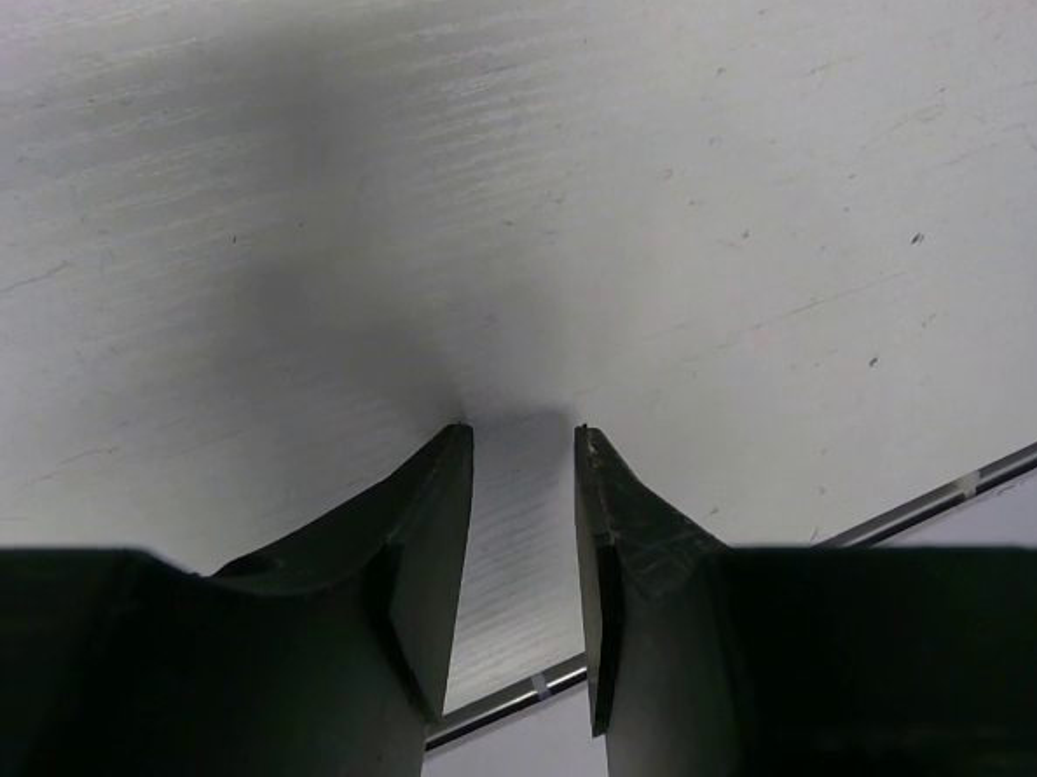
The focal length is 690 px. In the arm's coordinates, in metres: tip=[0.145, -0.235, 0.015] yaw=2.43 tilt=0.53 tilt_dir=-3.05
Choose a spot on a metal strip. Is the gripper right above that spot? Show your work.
Metal strip: pixel (568, 673)
Going straight down, the gripper lands at: (511, 426)
Offset right in the picture ~ 0.017 m
Offset up in the picture ~ -0.096 m
Picture right, in the arm's axes = (cos(yaw), sin(yaw)) = (cos(2.43), sin(2.43)) = (-0.757, 0.653)
Picture up, in the arm's axes = (-sin(yaw), cos(yaw)) = (-0.653, -0.757)
Move = offset right * picture right + offset up * picture up = 0.017 * (-0.757, 0.653) + (-0.096) * (-0.653, -0.757) = (0.050, 0.084) m
Goal = tip + move = (0.145, -0.235) + (0.050, 0.084) = (0.195, -0.151) m
Distance to move = sqrt(0.050**2 + 0.084**2) = 0.098 m
Lined up (within 0.02 m)? 0.098 >= 0.02, so no
